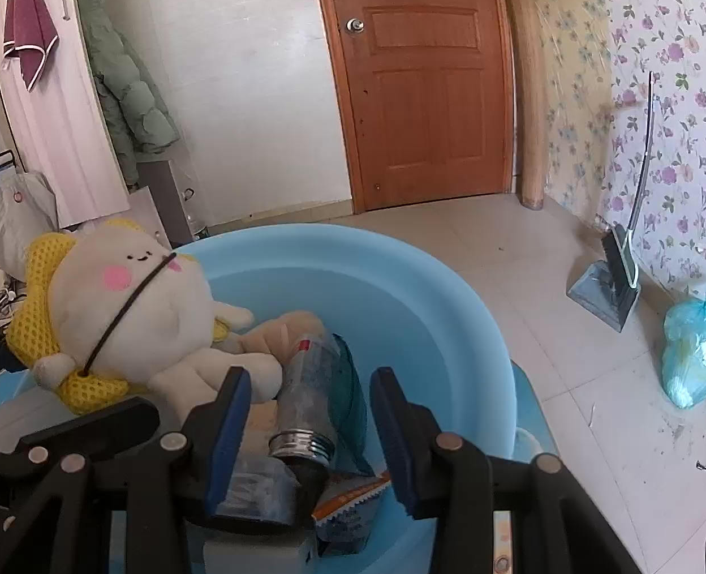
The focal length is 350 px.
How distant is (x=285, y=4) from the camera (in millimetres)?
1037

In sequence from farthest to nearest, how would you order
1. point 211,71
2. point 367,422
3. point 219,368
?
point 211,71 > point 367,422 > point 219,368

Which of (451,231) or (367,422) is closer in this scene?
(367,422)

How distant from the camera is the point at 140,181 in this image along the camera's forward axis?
3.635ft

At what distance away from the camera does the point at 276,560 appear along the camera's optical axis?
10.7cm

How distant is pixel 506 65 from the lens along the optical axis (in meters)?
1.31

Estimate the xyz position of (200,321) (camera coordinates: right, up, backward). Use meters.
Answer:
(-0.064, -0.015, -0.135)

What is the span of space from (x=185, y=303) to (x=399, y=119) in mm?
1529

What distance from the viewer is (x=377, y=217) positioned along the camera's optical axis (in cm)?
163.3

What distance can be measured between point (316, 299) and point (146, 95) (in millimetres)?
1135

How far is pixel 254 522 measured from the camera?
0.11 m

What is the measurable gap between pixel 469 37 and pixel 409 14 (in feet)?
1.00

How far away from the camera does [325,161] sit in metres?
1.49

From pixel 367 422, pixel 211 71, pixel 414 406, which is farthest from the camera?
pixel 211 71

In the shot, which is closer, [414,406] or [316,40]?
[414,406]

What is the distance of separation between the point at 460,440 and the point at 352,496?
79 mm

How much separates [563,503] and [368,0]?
159.8cm

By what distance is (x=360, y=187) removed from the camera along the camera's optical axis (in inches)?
62.88

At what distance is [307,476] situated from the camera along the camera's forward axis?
0.13m

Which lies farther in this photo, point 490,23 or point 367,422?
point 490,23

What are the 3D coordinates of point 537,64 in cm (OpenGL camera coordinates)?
(88.2, 99.1, -117.9)

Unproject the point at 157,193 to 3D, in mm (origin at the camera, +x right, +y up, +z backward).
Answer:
(-751, 369, -1160)

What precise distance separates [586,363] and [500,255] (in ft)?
1.92
